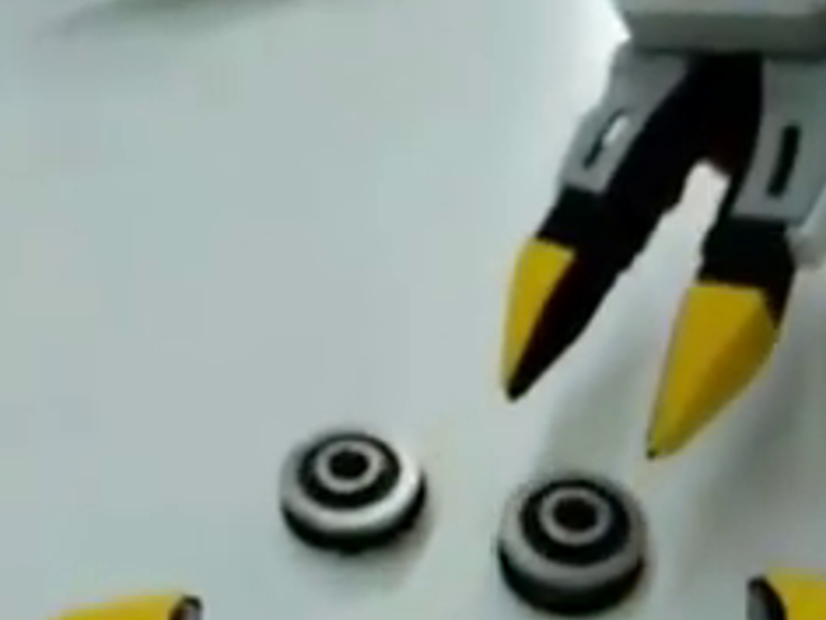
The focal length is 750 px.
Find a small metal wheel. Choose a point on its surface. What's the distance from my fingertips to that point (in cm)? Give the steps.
Where the fingertips would meet: pixel (485, 600), depth: about 11.6 cm
Small metal wheel: pixel (355, 495), depth: about 20.5 cm
Ahead = object depth - fingertip depth = 20.5 - 11.6 = 8.9 cm
Right of the fingertips: about -3.5 cm
Down from the fingertips: about 1.2 cm
Straight-line distance = sqrt(ahead^2 + right^2 + down^2) = sqrt(8.9^2 + (-3.5)^2 + 1.2^2) = 9.6 cm
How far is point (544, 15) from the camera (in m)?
0.693
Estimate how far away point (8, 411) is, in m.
0.248
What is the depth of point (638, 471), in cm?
23.5
